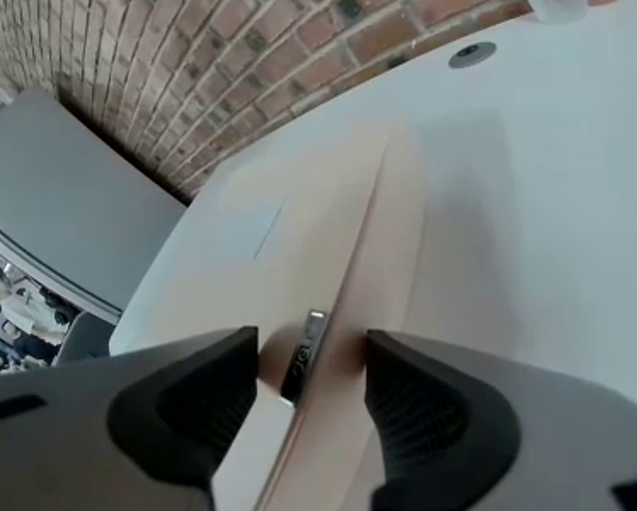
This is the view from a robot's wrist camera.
Of the two, the beige envelope seen at (331, 213) and the spot at (322, 16), the farther is the spot at (322, 16).
The distance from the spot at (368, 108) to the beige envelope seen at (331, 213) is 26.4 cm.
From the lens, the spot at (484, 84) is about 18.6 cm away.
The distance between the camera and the spot at (440, 150) comes out to 19.2 cm.
The range from the camera to the spot at (166, 29) is 35.2 cm.
